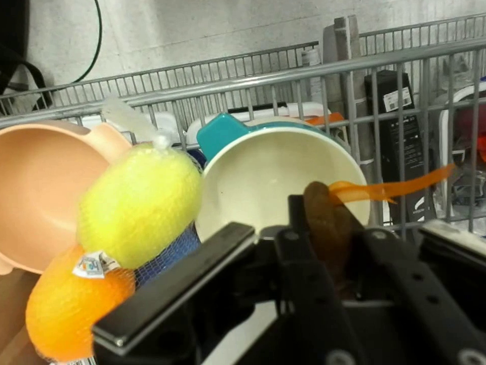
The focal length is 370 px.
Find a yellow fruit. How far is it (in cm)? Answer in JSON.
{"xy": [141, 202], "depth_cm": 21.3}
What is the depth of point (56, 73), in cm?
97.4
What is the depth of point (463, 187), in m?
0.825
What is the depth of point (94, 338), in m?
0.082
